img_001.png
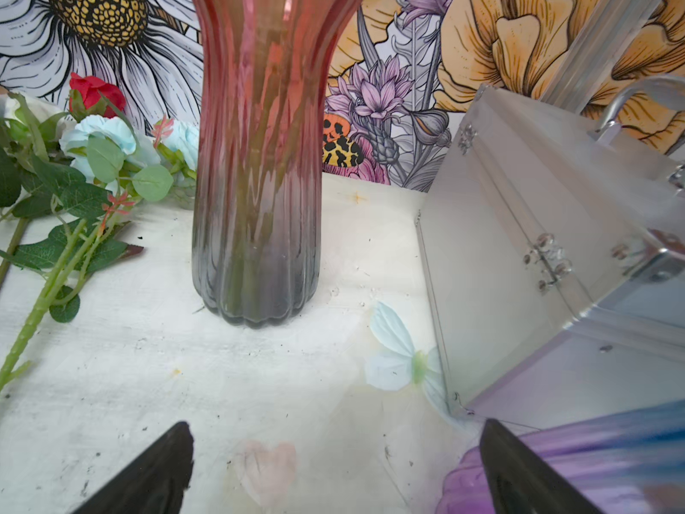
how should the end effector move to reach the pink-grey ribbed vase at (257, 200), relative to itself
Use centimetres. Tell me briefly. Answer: Head 4.6 cm to the left, 4.7 cm up and 10.0 cm forward.
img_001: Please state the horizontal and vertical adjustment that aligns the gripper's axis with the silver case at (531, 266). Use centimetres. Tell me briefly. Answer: Go 11.6 cm to the right and 1.2 cm up.
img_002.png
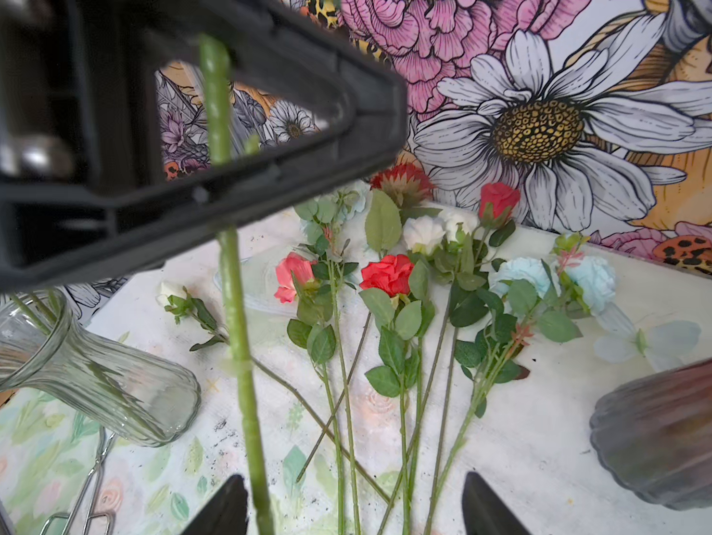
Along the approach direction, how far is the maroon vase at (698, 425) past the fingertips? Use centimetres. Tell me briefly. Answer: 10.1 cm or so.
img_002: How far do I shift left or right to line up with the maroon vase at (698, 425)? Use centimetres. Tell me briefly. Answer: Something like 23.4 cm to the right.
